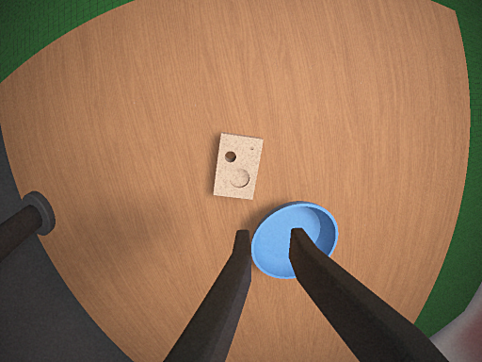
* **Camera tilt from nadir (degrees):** 19
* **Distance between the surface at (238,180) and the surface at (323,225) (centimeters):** 16
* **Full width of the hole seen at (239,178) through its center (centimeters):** 3
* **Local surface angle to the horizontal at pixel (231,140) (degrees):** 1
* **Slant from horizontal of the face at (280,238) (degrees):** 0
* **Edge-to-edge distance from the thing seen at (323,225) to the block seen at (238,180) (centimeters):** 3
